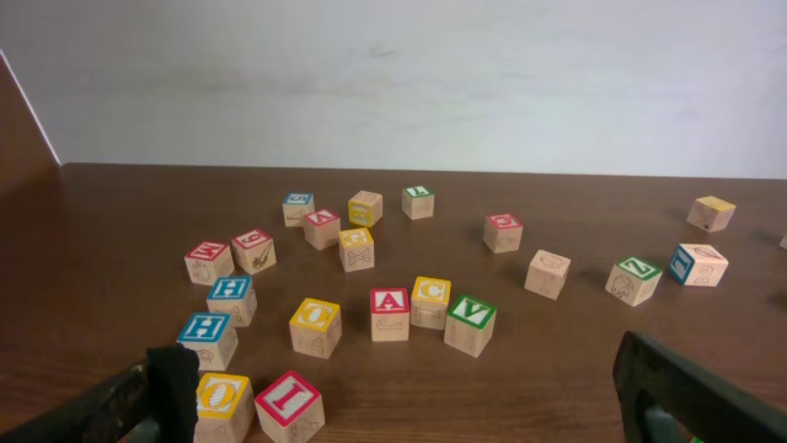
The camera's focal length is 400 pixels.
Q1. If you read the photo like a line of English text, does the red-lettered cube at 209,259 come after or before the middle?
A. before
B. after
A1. A.

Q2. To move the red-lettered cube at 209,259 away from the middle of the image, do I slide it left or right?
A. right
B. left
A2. B.

